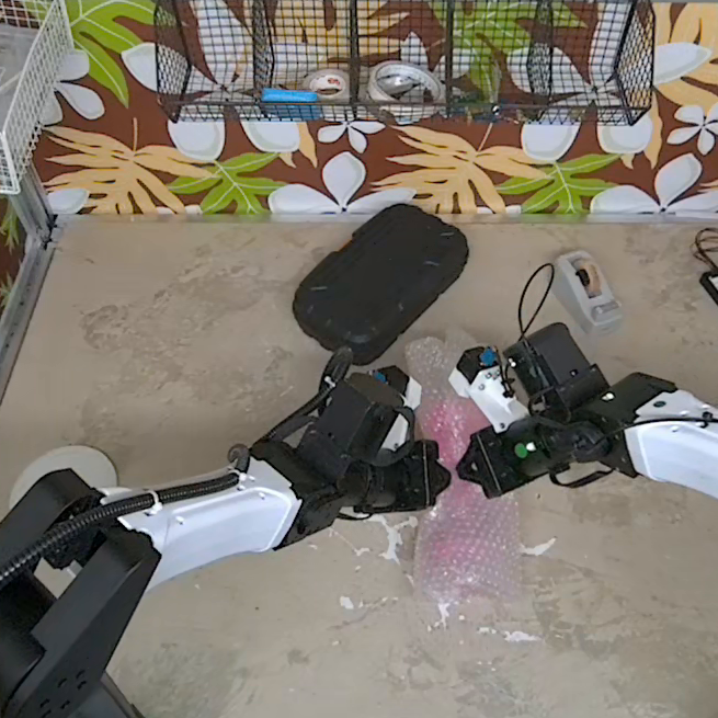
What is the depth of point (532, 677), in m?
0.822
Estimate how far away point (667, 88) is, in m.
1.102
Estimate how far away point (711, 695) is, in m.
0.820
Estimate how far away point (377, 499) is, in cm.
77.2
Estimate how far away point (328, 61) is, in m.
1.015
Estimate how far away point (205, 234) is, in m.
1.248
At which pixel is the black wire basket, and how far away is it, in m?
(262, 32), 0.983 m
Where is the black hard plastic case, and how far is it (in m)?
(363, 288), 1.104 m
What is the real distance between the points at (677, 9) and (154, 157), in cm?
74.4
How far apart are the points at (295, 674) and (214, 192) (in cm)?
71.7
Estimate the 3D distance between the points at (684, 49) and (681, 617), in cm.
69.7
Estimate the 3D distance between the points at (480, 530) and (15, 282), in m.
0.809
